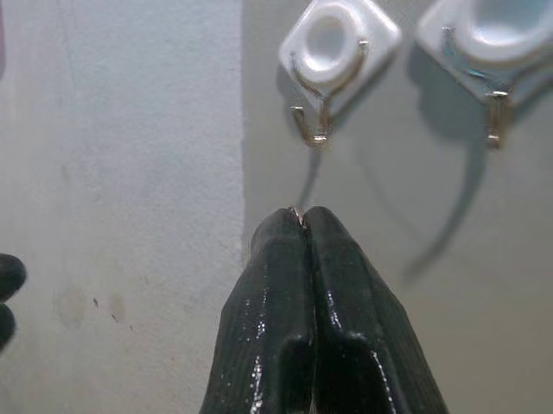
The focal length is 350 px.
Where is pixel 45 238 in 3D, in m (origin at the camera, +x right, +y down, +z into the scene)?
(-0.240, 0.036, 0.362)

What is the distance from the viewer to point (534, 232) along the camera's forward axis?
0.330 feet

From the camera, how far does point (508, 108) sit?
0.101 m

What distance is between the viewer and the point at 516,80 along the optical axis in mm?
99

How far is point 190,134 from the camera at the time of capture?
0.650ft

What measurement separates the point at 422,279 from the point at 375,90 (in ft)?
0.228

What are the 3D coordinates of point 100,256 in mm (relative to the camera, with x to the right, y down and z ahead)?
(-145, 43, 287)

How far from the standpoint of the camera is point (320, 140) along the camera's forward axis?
0.144 m

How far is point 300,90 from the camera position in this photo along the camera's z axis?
0.147 metres

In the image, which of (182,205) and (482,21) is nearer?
(482,21)

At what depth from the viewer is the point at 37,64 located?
32.0 cm

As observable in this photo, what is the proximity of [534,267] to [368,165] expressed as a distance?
0.198 feet

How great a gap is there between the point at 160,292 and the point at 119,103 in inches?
5.23

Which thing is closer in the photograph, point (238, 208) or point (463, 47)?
point (463, 47)

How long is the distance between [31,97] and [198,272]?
27.4cm

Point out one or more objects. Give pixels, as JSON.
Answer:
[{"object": "thin metal ring", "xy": [297, 212]}]

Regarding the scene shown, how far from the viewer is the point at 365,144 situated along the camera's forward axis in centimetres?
13.2

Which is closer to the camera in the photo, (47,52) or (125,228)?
(125,228)
